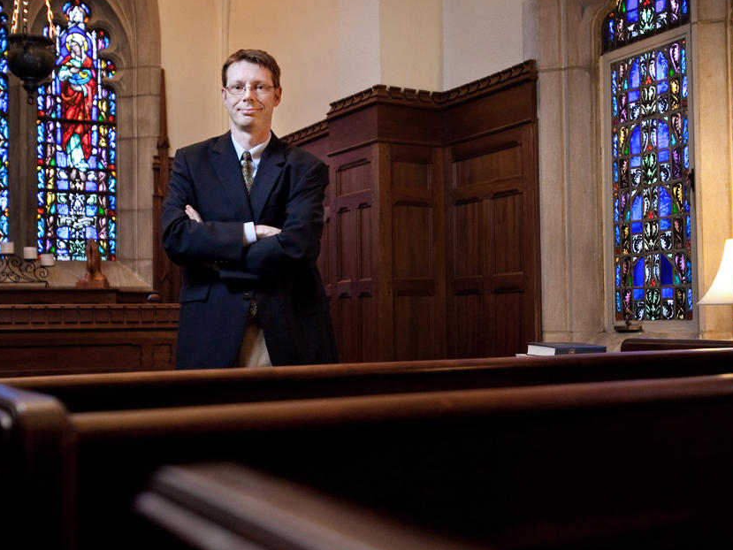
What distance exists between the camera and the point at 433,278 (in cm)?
767

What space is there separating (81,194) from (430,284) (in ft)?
17.7

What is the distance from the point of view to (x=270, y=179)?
2271mm

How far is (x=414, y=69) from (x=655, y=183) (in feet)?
8.41

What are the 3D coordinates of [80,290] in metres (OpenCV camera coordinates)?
(-2.87, 0.16, 8.93)

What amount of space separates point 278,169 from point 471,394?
4.39 feet

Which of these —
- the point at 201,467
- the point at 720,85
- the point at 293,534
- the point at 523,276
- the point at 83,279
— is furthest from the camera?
the point at 83,279

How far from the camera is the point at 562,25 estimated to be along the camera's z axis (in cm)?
674

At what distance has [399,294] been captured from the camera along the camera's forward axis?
298 inches

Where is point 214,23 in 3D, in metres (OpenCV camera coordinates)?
(-1.93, -3.20, 11.32)

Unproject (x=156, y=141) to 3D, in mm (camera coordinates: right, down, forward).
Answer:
(-2586, -1653, 10991)

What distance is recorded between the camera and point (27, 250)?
982 centimetres

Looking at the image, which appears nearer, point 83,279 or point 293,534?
point 293,534

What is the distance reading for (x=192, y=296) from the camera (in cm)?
217

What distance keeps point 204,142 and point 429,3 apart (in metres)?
6.06

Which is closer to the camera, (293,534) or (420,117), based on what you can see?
(293,534)

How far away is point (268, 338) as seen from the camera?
6.80ft

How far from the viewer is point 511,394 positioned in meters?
1.07

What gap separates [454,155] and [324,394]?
6388 mm

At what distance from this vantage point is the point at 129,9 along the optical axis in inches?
440

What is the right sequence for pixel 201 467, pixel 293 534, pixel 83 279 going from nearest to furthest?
pixel 293 534, pixel 201 467, pixel 83 279

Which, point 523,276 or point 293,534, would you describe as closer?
point 293,534

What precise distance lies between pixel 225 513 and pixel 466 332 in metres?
7.02
